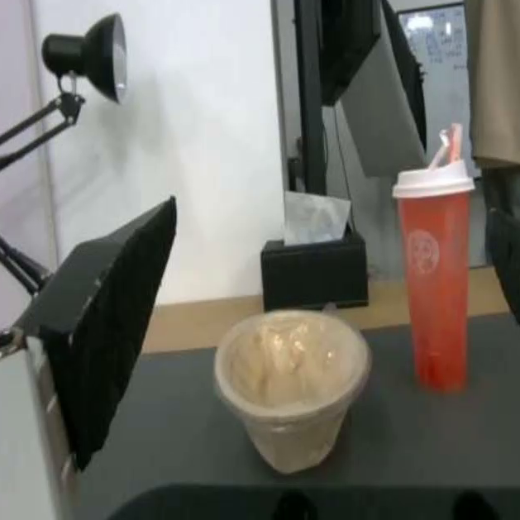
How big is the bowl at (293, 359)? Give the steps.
True size ≈ 16.4 cm
Opposite edges: (252, 443), (318, 311)
Size in pixels = sqrt((318 - 252)^2 + (443 - 311)^2) = 148 px
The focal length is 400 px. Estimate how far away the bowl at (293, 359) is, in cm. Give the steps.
Depth = focal length * true size / size in pixels = 400 * 16.4 / 148 = 44.3 cm
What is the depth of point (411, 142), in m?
1.87
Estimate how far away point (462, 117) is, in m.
2.98
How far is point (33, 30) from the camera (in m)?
0.89
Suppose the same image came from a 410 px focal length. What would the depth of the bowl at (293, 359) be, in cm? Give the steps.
Depth = focal length * true size / size in pixels = 410 * 16.4 / 148 = 45.4 cm
